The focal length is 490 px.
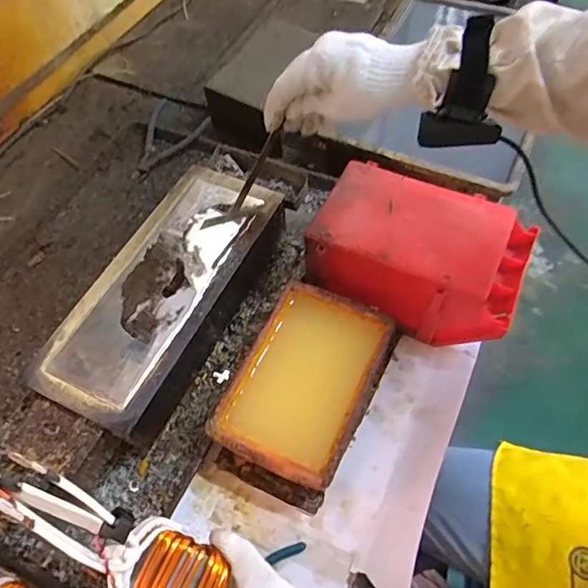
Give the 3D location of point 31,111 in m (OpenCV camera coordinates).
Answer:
(-0.484, -0.335, 0.894)

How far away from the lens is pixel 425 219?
54.0 cm

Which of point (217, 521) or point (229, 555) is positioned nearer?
point (229, 555)

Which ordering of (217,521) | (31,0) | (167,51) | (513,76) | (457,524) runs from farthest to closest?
(167,51), (31,0), (457,524), (217,521), (513,76)

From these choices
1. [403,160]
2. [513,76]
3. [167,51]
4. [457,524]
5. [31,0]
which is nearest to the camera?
[513,76]

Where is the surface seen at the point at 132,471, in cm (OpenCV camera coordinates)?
(-17.5, 19.2, 52.6)

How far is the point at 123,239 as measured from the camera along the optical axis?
685 millimetres

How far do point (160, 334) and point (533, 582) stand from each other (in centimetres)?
46.6

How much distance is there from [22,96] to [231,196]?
0.54 meters

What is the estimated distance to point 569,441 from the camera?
147.7cm

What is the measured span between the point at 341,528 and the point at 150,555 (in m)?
0.19

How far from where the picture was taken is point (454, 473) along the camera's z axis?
0.60 meters

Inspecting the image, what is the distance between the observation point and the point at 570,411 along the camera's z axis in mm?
1471

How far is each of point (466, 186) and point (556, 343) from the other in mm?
1029

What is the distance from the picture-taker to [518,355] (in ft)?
4.83

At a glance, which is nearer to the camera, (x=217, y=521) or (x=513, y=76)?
(x=513, y=76)

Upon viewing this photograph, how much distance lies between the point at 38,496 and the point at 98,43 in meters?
0.91

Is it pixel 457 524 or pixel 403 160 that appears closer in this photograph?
pixel 457 524

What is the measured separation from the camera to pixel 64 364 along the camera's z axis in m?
0.50

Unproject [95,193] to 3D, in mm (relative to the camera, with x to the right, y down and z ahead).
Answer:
(-305, -155, 746)

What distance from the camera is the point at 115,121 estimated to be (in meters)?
0.86

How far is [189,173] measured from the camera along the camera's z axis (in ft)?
2.10

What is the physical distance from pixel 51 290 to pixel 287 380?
1.208 ft
